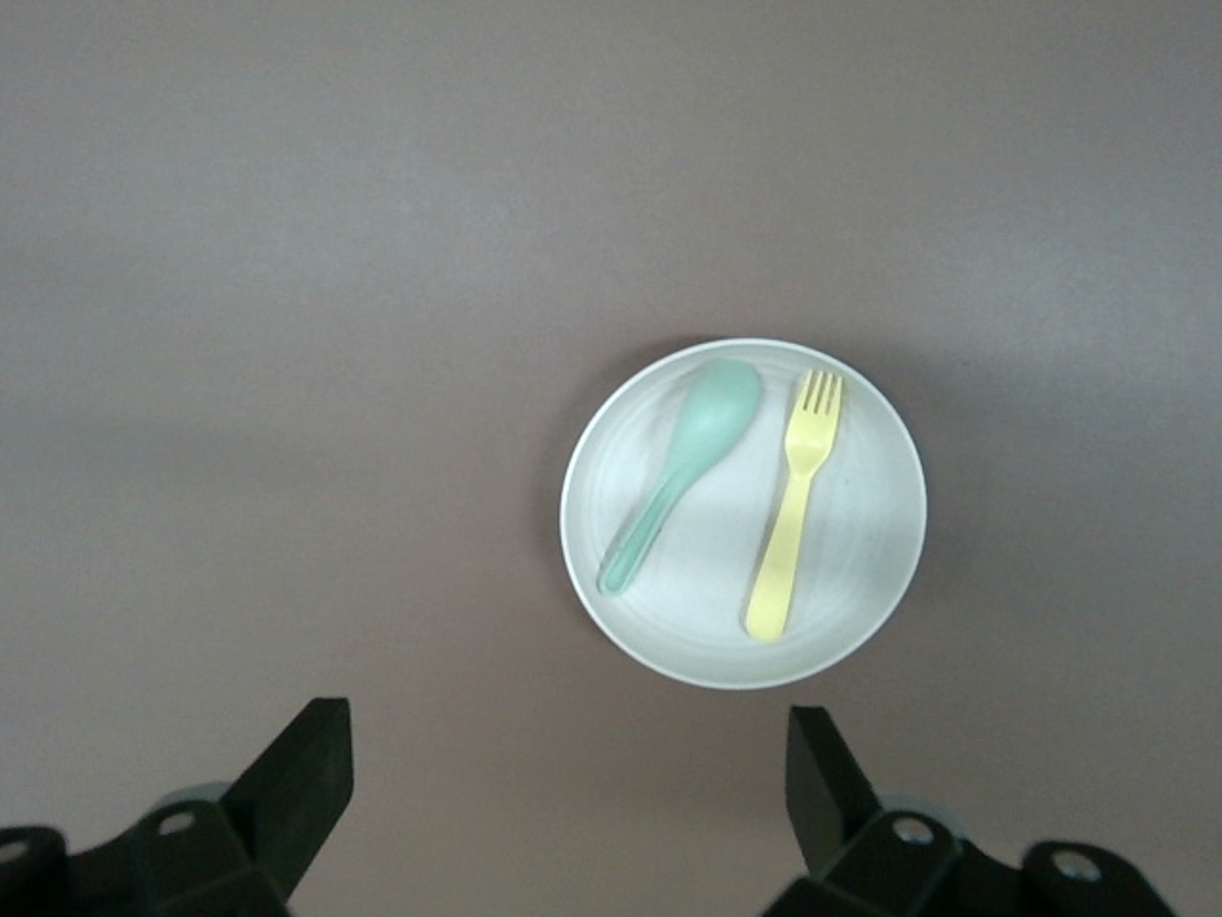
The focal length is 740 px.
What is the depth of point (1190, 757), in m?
0.46
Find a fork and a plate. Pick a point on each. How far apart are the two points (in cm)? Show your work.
Fork: at (793, 518), depth ≈ 41.7 cm
Plate: at (745, 640), depth ≈ 44.0 cm
Gap in the image plane ≈ 7.8 cm
Depth gap = 44.0 − 41.7 = 2.3 cm
Straight-line distance = √(gap in the image plane² + depth gap²) = √(7.8² + 2.3²) = 8.1 cm
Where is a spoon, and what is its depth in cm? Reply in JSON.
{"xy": [678, 469], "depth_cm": 40.5}
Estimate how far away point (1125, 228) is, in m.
0.39
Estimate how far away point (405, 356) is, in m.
0.41
